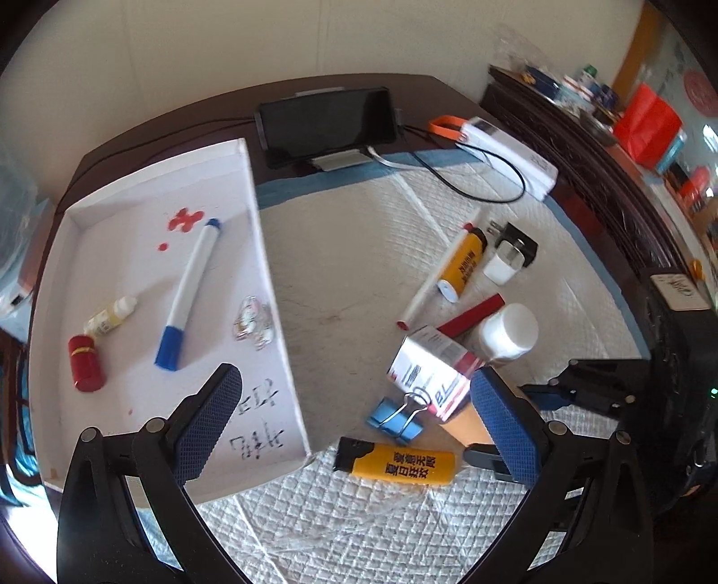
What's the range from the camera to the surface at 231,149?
24.5 centimetres
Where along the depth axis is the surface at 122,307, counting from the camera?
16.9 centimetres
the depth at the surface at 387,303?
21.0 centimetres
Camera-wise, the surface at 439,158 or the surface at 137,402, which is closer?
the surface at 137,402
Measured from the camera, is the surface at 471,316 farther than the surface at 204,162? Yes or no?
no
